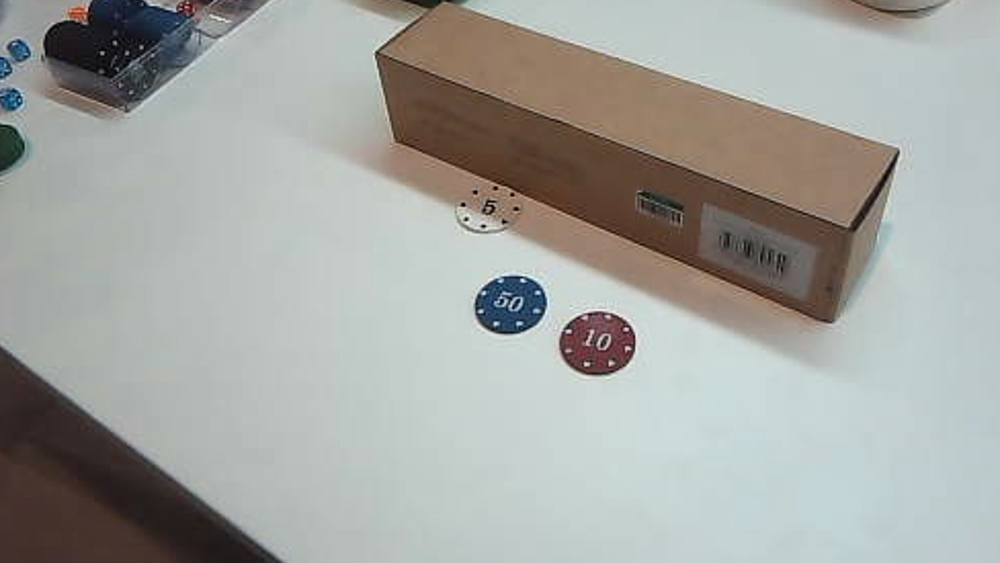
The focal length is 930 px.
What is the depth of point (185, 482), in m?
0.442
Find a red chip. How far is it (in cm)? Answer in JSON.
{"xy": [597, 342], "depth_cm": 47.3}
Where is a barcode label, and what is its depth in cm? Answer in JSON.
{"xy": [742, 246], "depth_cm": 47.0}
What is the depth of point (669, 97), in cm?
49.7
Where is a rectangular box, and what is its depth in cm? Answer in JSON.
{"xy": [765, 199], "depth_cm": 44.2}
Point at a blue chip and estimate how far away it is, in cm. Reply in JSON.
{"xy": [511, 301], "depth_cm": 49.7}
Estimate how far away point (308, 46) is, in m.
0.679
